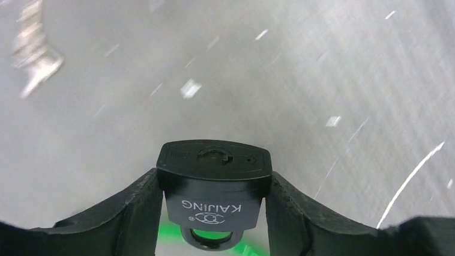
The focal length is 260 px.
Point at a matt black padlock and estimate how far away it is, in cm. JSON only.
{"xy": [216, 180], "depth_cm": 11.8}
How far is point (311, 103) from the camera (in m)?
0.18
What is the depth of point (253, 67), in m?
0.18
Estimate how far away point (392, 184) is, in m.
0.19
